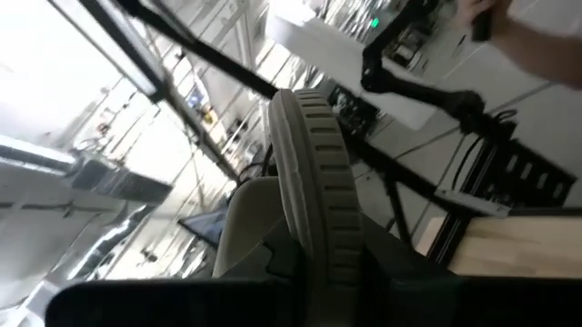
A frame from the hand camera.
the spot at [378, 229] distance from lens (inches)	3.3
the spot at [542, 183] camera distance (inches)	30.5
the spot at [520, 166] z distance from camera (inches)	31.1
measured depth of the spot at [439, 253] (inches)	30.0
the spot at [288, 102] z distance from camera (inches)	3.6
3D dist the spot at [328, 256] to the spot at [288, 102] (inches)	1.9
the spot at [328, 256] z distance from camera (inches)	2.9
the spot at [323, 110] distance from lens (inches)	3.5
